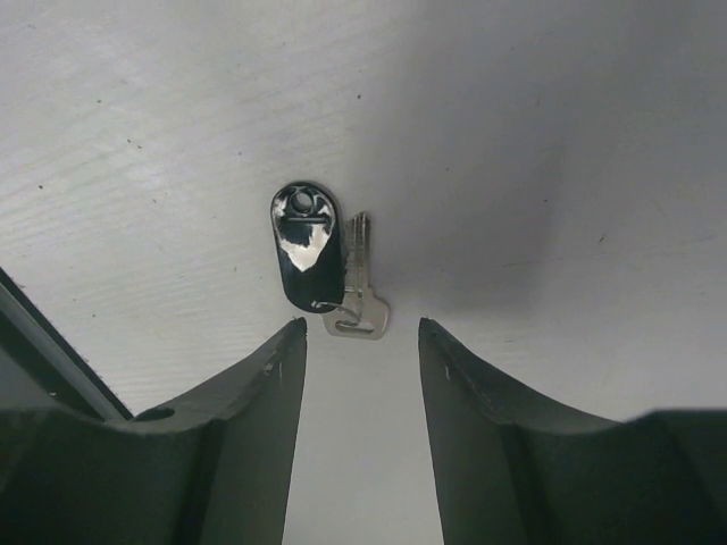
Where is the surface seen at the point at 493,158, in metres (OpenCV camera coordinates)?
(0.036, -0.033, 0.122)

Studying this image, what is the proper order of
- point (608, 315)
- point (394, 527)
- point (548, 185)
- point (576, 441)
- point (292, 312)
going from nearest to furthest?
1. point (576, 441)
2. point (548, 185)
3. point (608, 315)
4. point (292, 312)
5. point (394, 527)

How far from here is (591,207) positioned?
12.5 cm

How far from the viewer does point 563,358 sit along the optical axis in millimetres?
159

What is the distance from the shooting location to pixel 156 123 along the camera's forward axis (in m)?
0.13

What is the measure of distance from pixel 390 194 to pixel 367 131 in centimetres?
2.0

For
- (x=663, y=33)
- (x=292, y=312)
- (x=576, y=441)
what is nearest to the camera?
(x=576, y=441)

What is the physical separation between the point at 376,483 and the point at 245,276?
0.14 m

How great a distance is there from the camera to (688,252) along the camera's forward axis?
128 mm

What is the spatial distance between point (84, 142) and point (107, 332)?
0.09m

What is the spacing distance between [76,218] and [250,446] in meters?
0.13

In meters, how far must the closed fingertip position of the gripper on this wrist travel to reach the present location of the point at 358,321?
0.02

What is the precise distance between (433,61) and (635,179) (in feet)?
0.21

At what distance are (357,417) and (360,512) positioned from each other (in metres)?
0.09

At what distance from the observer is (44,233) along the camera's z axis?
0.17 meters

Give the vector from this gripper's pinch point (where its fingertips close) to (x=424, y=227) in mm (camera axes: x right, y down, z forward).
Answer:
(20, -33, -11)

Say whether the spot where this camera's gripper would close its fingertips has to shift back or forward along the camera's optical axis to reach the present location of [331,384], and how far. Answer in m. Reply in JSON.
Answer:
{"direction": "forward", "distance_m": 0.039}

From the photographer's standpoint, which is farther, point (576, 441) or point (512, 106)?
point (512, 106)

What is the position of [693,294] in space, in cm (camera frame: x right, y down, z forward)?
(10.2, 0.5, 13.6)

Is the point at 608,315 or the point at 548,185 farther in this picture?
the point at 608,315

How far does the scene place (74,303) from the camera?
0.614ft

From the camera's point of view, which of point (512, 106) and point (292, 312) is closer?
point (512, 106)

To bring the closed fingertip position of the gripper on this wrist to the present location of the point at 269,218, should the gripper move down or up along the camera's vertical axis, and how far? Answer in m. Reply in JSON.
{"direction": "up", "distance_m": 0.037}

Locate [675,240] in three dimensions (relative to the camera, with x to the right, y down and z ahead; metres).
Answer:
(0.090, -0.011, 0.127)

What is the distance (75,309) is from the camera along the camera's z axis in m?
0.19

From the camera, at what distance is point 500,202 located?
12.9 cm

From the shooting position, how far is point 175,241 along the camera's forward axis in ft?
0.52
